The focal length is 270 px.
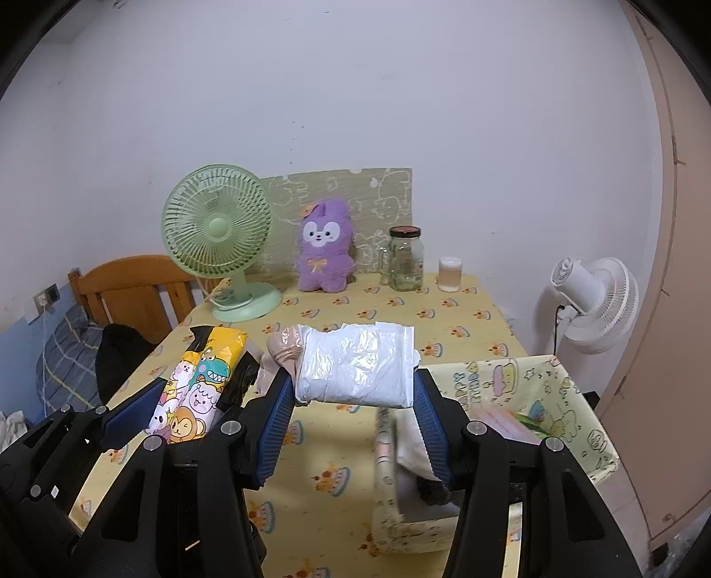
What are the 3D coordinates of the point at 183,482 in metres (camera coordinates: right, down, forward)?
(-0.054, 0.056, 0.061)

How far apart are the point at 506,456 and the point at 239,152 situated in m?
0.79

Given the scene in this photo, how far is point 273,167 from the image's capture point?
2.055 ft

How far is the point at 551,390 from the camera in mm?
226

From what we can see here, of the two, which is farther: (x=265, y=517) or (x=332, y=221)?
(x=332, y=221)

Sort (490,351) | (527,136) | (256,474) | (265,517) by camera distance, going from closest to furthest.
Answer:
(256,474) → (265,517) → (490,351) → (527,136)

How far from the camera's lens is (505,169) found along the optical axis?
22.85 inches

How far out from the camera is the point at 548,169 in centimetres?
55.6

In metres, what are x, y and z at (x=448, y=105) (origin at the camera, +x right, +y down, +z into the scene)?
(0.239, -0.503, 0.520)

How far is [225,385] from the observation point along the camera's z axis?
114mm

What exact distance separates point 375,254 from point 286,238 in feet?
0.81

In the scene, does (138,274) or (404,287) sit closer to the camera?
(404,287)

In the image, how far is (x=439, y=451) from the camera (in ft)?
0.25

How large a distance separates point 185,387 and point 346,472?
0.20 meters

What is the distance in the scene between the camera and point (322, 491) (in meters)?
0.23

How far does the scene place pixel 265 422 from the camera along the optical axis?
0.263 feet

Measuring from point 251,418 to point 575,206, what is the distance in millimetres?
937

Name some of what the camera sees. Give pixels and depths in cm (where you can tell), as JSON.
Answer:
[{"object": "yellow tablecloth", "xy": [356, 307], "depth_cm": 57.9}, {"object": "white fan", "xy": [591, 302]}, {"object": "yellow patterned fabric basket", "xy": [551, 391], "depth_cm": 22.5}, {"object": "glass jar", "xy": [405, 260]}, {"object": "pink-beige cloth", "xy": [285, 347], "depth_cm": 11.6}, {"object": "small cup", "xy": [450, 274], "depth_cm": 60.3}]
